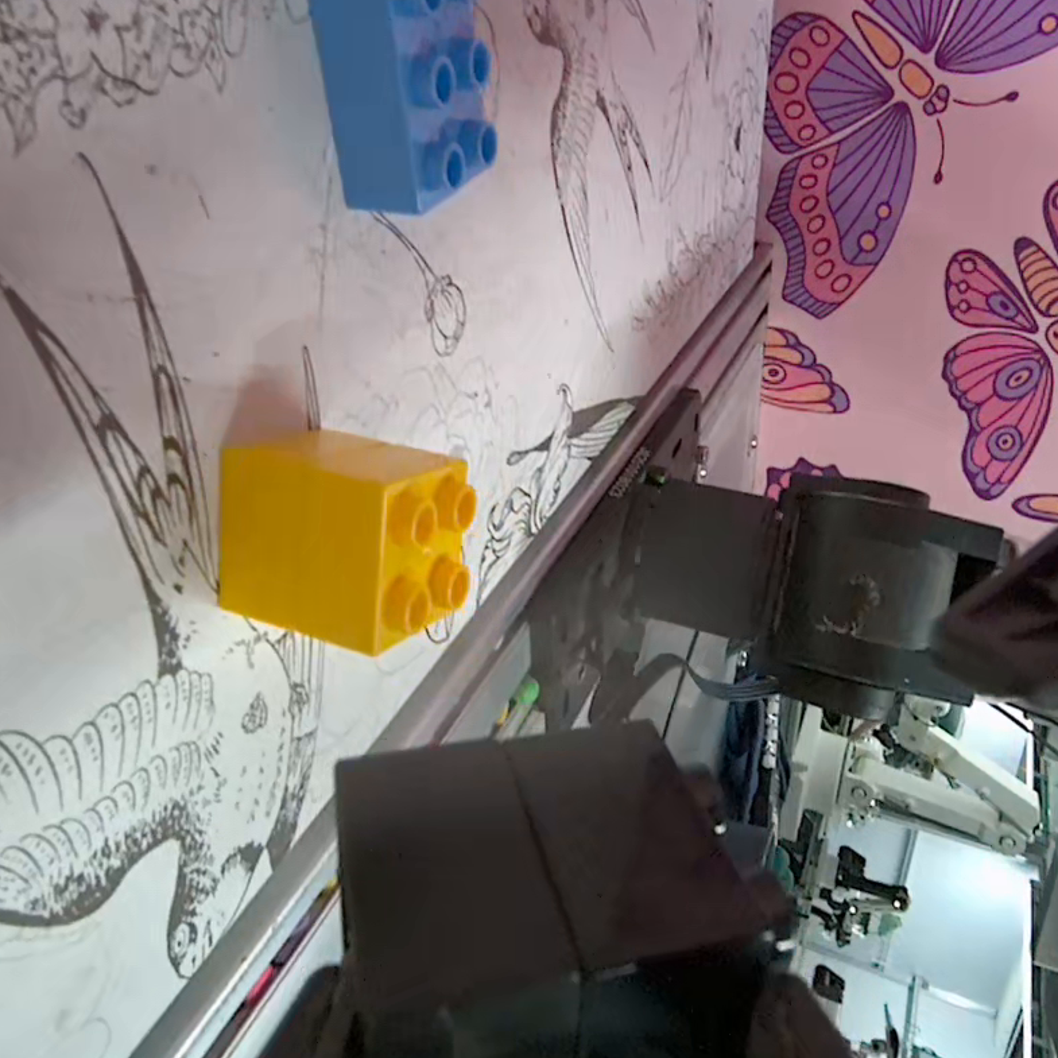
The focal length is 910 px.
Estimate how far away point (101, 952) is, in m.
0.174
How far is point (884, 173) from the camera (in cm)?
54.7
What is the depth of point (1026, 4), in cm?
48.0
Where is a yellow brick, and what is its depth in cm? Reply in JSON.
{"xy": [347, 515], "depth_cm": 17.0}
